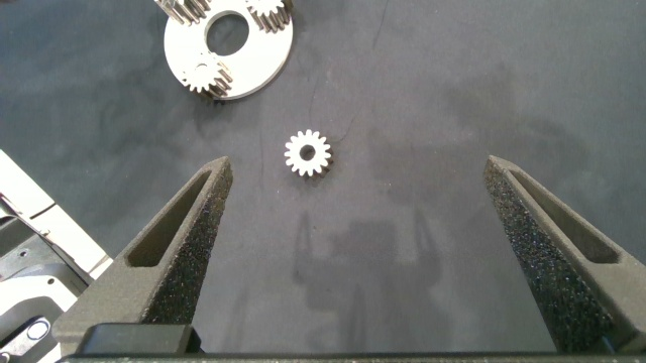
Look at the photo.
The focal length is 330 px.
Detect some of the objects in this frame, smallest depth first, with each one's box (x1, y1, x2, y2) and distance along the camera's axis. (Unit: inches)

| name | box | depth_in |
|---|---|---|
| small white gear | [285, 129, 331, 176] | 11.8 |
| small white gear | [183, 53, 233, 99] | 12.3 |

